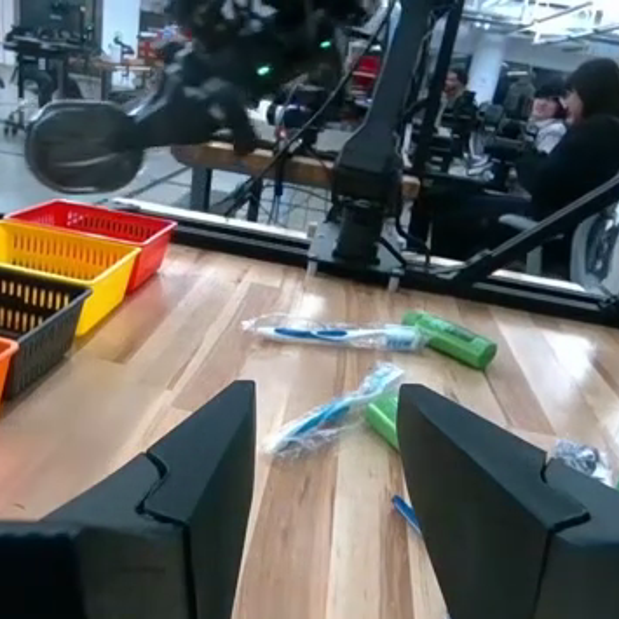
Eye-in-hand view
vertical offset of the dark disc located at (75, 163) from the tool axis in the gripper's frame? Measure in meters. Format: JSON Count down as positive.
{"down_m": -0.018}

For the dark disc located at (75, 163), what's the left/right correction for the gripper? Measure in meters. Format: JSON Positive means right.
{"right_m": -0.182}

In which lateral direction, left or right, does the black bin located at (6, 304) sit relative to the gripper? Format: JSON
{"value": "left"}

